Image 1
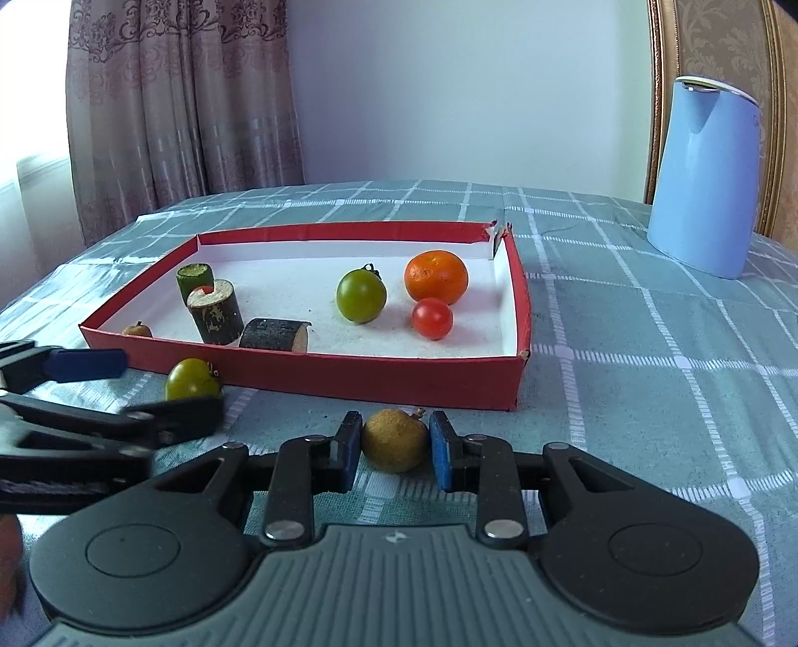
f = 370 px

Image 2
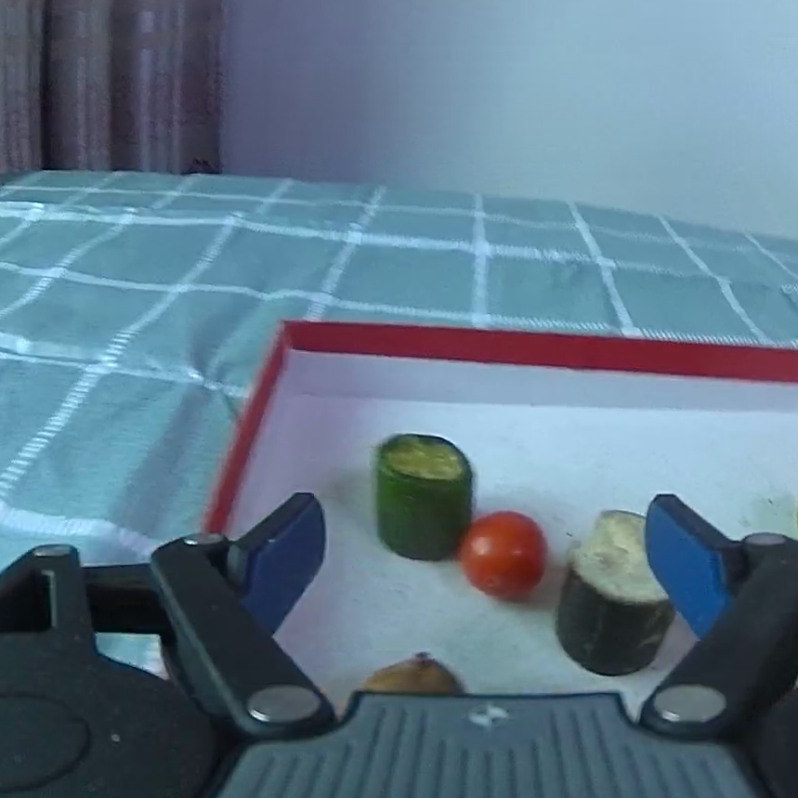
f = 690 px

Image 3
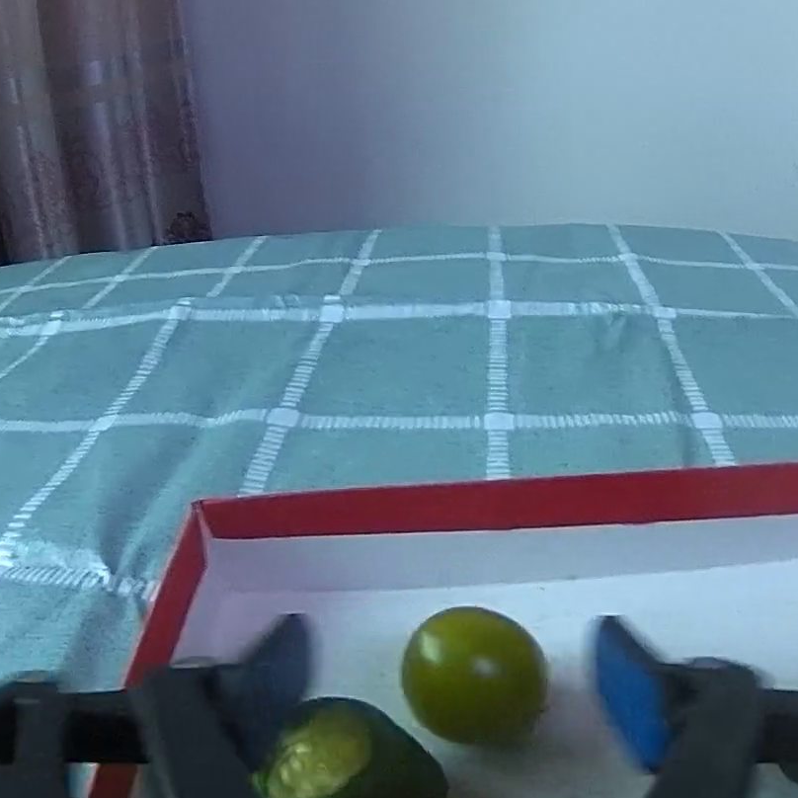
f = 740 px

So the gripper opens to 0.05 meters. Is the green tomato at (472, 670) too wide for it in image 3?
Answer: No
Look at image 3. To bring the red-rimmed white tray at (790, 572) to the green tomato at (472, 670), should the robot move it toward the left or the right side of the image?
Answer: Left
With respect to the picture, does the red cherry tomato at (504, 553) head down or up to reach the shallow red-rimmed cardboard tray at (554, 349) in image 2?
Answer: Up
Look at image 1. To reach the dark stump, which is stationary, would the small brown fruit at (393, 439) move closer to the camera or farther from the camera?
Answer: Farther
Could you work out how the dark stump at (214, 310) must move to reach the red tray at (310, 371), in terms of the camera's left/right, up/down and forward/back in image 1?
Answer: 0.076 meters right, 0.034 meters down, 0.043 meters back
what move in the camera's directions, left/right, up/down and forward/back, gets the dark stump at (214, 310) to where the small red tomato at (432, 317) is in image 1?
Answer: 0.141 meters right, 0.005 meters down, 0.001 meters forward
